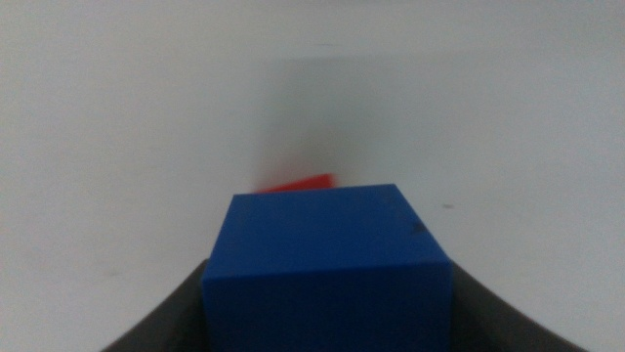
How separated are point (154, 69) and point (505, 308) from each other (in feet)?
0.89

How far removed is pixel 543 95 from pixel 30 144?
1.201 feet

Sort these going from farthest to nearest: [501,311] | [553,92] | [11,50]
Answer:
[553,92], [11,50], [501,311]

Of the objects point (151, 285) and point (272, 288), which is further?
point (151, 285)

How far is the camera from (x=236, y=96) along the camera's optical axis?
304mm

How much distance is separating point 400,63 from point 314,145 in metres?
0.09

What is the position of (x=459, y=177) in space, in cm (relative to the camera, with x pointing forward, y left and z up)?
(33.2, -11.0, -0.1)

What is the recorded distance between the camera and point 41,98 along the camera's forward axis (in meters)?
0.28

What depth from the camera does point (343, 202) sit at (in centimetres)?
13.3

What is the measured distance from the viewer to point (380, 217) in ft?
0.39

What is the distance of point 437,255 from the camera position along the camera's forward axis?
9.2 centimetres

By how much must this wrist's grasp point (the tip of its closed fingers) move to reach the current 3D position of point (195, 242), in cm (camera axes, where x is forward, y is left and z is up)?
(18.1, 8.3, -1.4)

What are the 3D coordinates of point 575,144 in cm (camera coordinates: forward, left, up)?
(35.0, -20.7, 2.5)

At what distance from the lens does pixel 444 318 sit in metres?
0.10

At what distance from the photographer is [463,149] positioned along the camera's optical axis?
332 mm

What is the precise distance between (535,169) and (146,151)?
0.29m

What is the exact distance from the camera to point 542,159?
1.130 ft

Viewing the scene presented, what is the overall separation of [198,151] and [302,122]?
0.242 ft

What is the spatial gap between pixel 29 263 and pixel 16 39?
0.470 feet

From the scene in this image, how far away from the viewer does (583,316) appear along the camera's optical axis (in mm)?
352

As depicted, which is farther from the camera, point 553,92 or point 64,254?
point 553,92

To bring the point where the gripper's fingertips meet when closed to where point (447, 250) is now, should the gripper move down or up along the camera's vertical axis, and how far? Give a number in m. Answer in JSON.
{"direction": "down", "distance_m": 0.025}

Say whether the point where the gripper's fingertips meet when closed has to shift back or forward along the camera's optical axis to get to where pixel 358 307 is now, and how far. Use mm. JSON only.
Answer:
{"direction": "back", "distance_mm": 32}

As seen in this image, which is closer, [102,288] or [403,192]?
[102,288]

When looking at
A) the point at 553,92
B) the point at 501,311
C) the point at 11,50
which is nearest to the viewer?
the point at 501,311

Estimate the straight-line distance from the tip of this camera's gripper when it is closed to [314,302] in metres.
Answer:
0.03

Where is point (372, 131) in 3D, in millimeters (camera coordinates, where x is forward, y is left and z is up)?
(320, -44, 32)
